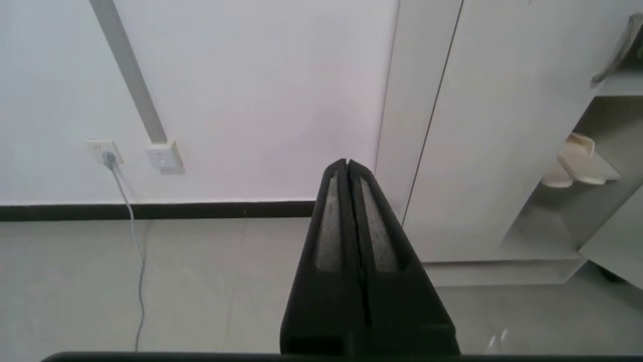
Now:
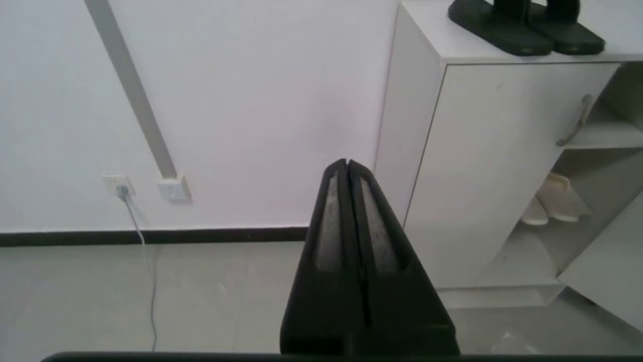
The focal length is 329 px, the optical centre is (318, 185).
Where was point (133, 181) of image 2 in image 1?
[120, 147]
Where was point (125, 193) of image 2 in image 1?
[111, 161]
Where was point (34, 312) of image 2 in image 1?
[13, 289]
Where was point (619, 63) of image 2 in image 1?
out of view
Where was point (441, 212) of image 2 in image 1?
[456, 166]
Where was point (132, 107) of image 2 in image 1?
[115, 56]
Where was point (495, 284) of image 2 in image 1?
[511, 258]
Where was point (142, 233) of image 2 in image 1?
[131, 207]
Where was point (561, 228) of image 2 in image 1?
[582, 197]
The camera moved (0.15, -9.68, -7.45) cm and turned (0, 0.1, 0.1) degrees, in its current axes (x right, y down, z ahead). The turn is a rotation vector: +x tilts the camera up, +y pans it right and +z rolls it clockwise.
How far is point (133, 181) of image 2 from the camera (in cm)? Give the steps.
Same point in image 1: (120, 147)
Lens distortion: small
Without the rotation = (120, 147) rotated by (0, -0.1, -0.1) degrees = (119, 147)
Shift in y = 147 - 181 = -34 px
Pixels from centre = 147 - 185 = -38 px
Depth = (focal length * move down - pixels from centre * move ahead) / shift = (329 * (-9.68) - (-38) * (-7.45)) / (-34) = (-3184.72 - 283.1) / (-34) = -3467.82 / (-34) = 102.0 cm
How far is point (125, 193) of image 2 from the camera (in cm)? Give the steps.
Same point in image 1: (111, 161)
Lens distortion: small
Without the rotation = (111, 161) rotated by (0, -0.1, -0.1) degrees = (110, 161)
Shift in y = 161 - 193 = -32 px
Pixels from centre = 161 - 185 = -24 px
Depth = (focal length * move down - pixels from centre * move ahead) / shift = (329 * (-9.68) - (-24) * (-7.45)) / (-32) = (-3184.72 - 178.8) / (-32) = -3363.52 / (-32) = 105.1 cm
